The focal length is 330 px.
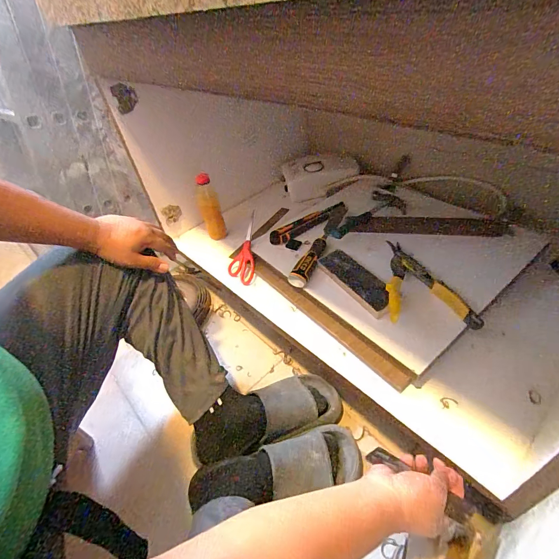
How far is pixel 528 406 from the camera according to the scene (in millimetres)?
472

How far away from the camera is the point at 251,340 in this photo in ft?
2.625

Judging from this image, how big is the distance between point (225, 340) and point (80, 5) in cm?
67.0

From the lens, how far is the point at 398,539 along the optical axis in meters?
0.504

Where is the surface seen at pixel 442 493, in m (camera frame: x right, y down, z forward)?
(0.190, 0.247, 0.389)

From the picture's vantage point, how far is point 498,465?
431mm

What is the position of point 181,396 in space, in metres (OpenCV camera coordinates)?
(-0.168, 0.201, 0.573)

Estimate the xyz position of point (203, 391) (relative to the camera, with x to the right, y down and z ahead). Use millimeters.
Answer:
(-129, 189, 563)

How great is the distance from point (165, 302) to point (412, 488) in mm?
457

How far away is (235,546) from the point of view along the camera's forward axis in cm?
28.3

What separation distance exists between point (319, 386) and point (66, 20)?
774mm

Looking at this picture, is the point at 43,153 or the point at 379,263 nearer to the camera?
the point at 379,263

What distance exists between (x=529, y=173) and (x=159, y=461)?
39.62 inches

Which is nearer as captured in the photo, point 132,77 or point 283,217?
point 132,77

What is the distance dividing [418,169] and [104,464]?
1.010m

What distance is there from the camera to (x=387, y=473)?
416 millimetres

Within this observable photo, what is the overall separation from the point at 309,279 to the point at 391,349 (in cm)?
20.5

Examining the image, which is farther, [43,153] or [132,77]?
[43,153]

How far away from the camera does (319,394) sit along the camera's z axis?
0.644 metres

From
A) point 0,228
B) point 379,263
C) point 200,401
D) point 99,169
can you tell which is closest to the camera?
point 0,228

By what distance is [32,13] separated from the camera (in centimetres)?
74.9

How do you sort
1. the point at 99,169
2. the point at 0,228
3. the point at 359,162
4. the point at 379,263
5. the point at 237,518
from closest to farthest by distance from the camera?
1. the point at 237,518
2. the point at 0,228
3. the point at 379,263
4. the point at 359,162
5. the point at 99,169

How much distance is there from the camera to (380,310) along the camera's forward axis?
1.842ft
